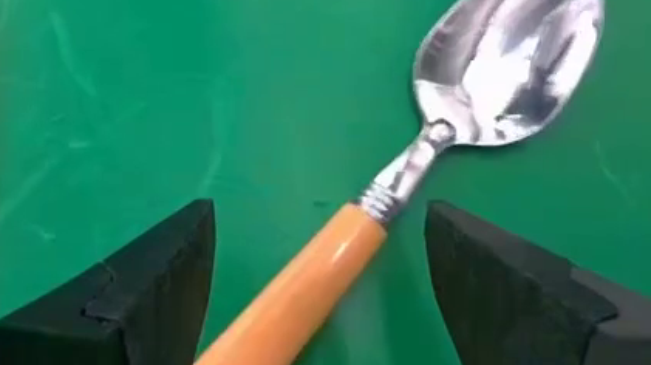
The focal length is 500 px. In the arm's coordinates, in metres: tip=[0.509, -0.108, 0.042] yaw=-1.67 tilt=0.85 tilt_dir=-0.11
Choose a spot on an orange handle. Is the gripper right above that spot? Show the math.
Orange handle: at (294, 299)
Spot straight below the gripper: (317, 238)
Error right in the picture ≈ -0.006 m
Error up in the picture ≈ -0.014 m
Picture right, in the arm's axes = (cos(yaw), sin(yaw)) = (cos(-1.67), sin(-1.67)) = (-0.099, -0.995)
Picture up, in the arm's axes = (-sin(yaw), cos(yaw)) = (0.995, -0.099)
Move = error right × picture right + error up × picture up = -0.006 × (-0.099, -0.995) + (-0.014) × (0.995, -0.099) = (-0.013, 0.007) m
Target = tip + move = (0.509, -0.108) + (-0.013, 0.007) = (0.496, -0.101) m
Length of the move = √((-0.013)² + 0.007²) = 0.015 m
Lined up (within 0.02 m)? 0.015 < 0.02, so yes
